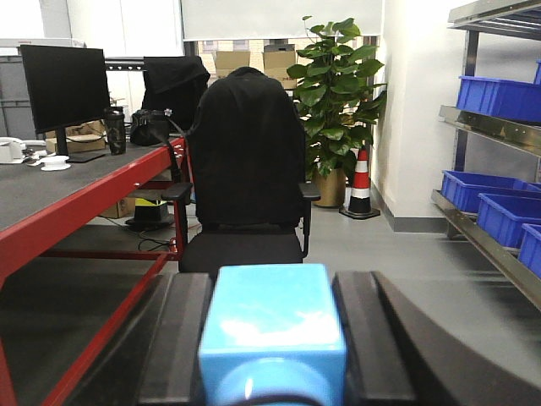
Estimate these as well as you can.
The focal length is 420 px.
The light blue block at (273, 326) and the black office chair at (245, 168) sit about 182.8 cm from each other.
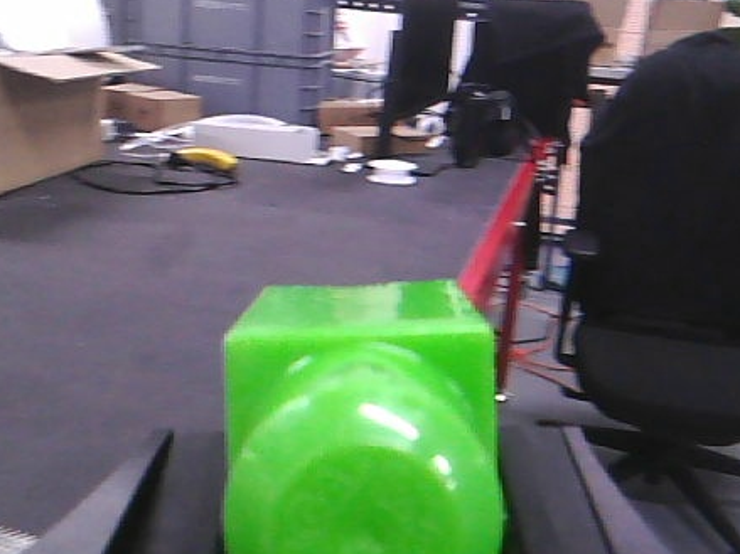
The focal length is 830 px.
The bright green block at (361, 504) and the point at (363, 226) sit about 137.0 cm from each other.
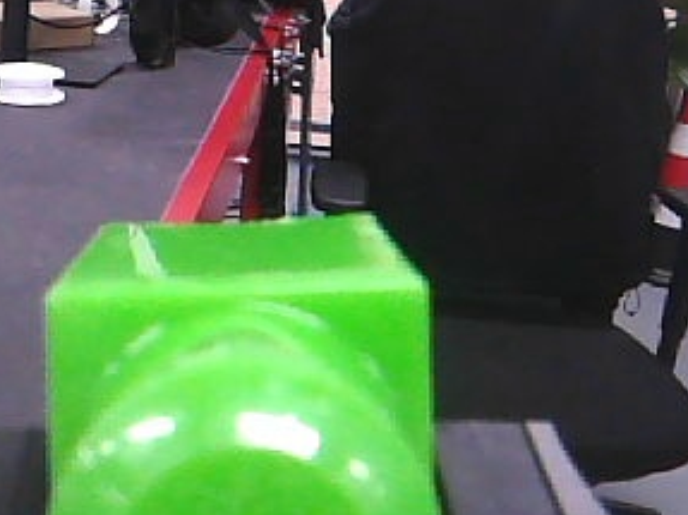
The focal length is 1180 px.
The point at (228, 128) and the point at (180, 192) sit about 29.7 cm from each other.
